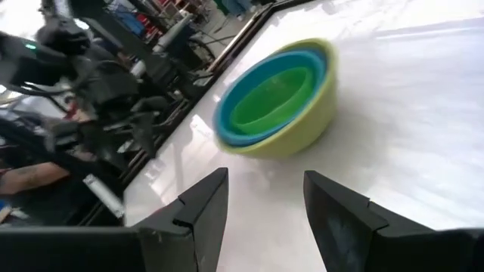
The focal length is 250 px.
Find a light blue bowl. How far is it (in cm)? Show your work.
Location: (301, 57)
Edge pixels: (218, 135), (321, 55)
Span in the image = √((321 - 218)² + (135 - 55)²) = 130 px
Actual span ≈ 16.6 cm
Depth = focal length · actual span / span in the image = 250 · 16.6 / 130 = 31.9 cm
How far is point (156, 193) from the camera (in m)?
0.61
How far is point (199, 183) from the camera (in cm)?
8.8
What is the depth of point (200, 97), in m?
0.82
